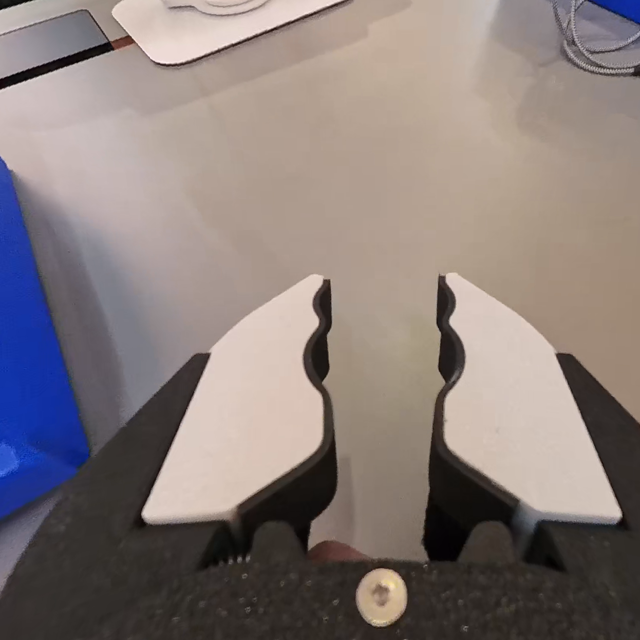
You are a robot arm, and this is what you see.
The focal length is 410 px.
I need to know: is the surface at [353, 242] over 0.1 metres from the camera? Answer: Yes.
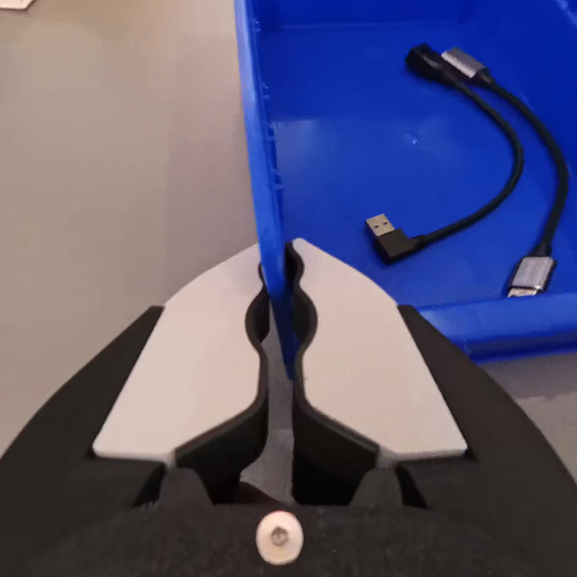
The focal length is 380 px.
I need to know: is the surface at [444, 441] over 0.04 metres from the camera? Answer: Yes.
